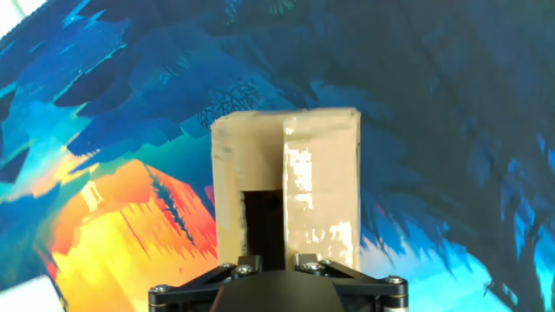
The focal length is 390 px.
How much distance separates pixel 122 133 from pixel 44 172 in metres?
0.117

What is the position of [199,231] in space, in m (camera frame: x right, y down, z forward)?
(-0.096, 0.083, 0.462)

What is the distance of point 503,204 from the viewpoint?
406 mm

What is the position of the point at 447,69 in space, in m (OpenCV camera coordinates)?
(0.169, -0.093, 0.398)

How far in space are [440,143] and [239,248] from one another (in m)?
0.262

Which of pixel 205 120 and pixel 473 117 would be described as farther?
pixel 205 120

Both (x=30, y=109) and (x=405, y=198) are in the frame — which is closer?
(x=405, y=198)

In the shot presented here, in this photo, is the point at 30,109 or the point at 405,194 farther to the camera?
the point at 30,109

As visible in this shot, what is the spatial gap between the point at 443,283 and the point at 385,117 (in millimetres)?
191

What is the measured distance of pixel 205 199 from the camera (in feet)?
1.497

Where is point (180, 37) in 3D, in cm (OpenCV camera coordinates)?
(-11.1, -13.8, 43.6)

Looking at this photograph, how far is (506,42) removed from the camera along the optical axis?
15.19 inches

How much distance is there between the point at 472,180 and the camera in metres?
0.408

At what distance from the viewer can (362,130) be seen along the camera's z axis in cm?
41.9

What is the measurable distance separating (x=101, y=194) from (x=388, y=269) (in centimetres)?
34.6

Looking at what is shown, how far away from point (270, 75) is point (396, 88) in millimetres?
134

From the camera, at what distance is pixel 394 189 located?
0.421 metres

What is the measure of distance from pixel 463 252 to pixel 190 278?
311 mm

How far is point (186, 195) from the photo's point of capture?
45.9cm

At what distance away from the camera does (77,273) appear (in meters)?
0.494

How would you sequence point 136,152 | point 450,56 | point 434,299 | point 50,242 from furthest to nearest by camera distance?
point 50,242, point 136,152, point 434,299, point 450,56

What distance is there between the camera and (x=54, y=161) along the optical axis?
479 mm

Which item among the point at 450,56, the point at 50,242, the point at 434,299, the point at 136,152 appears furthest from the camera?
the point at 50,242
